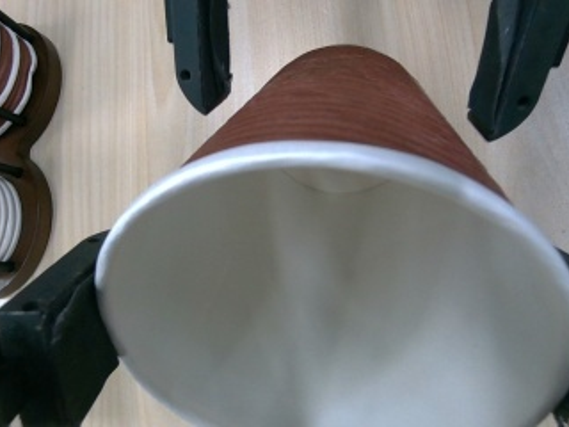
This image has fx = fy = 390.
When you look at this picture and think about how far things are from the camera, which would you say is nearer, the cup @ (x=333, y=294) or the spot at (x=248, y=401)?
The spot at (x=248, y=401)
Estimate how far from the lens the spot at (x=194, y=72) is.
0.104 m
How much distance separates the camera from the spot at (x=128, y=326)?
0.068 m
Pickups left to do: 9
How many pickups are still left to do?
9 pickups
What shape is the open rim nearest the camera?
The rim is round, appearing as a wide oval from this angle.
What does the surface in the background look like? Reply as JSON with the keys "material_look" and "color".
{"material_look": "wood grain", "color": "light tan"}
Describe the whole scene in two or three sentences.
A brown paper cup with a white interior lies with its open end facing the camera, over a light wood-grain surface. Black gripper fingers reach in around it from the edges of the view. At the left is part of a brown holder containing round items with white rims.
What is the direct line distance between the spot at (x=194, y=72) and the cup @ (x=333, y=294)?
0.070 m
